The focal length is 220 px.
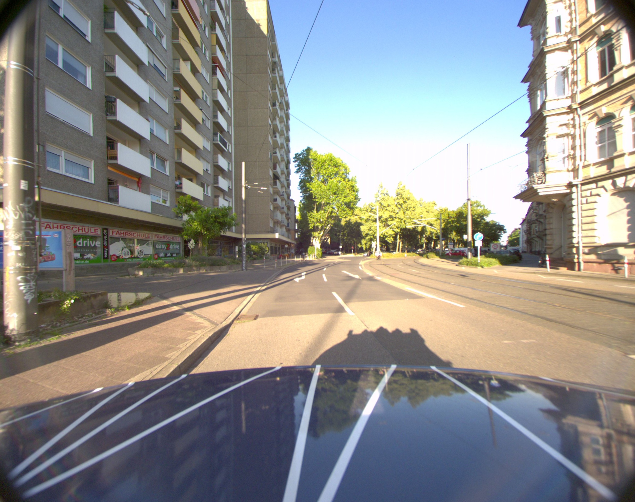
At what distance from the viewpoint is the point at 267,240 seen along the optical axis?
34945 millimetres

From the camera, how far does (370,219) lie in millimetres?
49381

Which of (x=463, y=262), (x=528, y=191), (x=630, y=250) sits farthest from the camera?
(x=463, y=262)

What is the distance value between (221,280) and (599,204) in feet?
66.2

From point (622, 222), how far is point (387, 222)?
137 ft

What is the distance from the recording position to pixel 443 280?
390 inches

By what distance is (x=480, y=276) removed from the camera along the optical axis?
35.9 ft

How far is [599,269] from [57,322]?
21.0 metres

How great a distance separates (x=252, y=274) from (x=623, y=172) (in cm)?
2046

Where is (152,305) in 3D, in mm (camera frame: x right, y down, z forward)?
(-4766, 1500, 6405)

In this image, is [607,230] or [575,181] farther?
[575,181]

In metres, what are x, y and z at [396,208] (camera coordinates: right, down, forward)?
(17.90, -10.40, 51.63)

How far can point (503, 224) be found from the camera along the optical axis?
247ft

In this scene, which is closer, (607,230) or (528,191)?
(607,230)

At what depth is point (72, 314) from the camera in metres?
4.74

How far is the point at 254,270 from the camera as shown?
17.9 meters

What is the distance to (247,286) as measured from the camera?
10787 millimetres

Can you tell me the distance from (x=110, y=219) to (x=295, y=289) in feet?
44.2

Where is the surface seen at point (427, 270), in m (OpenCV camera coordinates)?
(6.74, 1.07, 13.79)

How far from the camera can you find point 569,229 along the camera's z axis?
42.6 feet

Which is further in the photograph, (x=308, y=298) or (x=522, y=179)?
(x=522, y=179)

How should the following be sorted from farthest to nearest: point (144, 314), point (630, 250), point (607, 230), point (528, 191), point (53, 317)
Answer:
1. point (528, 191)
2. point (607, 230)
3. point (630, 250)
4. point (144, 314)
5. point (53, 317)

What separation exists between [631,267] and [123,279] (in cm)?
2485
